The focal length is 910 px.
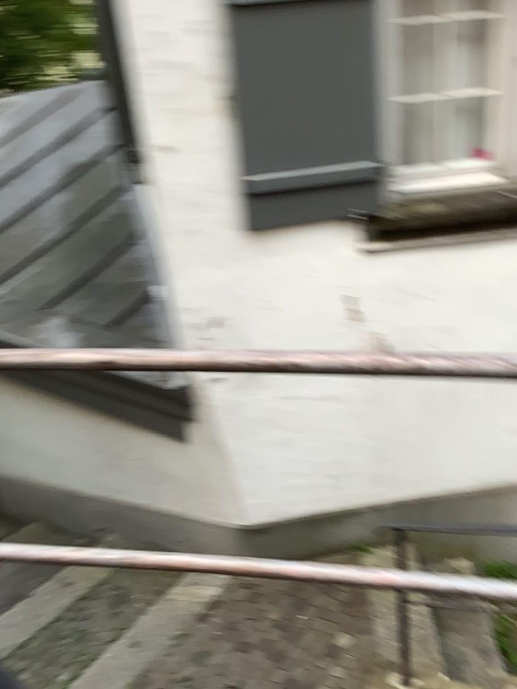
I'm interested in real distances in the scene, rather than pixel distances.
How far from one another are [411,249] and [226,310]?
3.02 feet

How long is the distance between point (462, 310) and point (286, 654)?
187 centimetres

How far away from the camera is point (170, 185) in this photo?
410cm

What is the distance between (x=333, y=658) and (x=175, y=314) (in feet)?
5.91

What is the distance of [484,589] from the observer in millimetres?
1182

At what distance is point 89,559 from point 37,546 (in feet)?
0.46

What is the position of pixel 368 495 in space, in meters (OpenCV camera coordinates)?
(0.60, 0.82, 4.93)

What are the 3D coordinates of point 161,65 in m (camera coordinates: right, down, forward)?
(-0.40, -1.17, 3.81)

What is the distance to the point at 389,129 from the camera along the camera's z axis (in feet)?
13.9

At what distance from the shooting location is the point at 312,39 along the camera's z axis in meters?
3.78

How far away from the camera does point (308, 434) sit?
15.2 feet

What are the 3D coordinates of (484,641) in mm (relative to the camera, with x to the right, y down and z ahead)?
(1107, 1454, 4450)

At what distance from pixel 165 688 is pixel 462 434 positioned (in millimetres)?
1927

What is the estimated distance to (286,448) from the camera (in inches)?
184

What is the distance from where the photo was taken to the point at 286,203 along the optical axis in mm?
4082

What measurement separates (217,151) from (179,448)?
1.68m

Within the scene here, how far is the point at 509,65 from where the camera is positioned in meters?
4.12

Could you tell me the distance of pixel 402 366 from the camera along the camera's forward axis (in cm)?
108
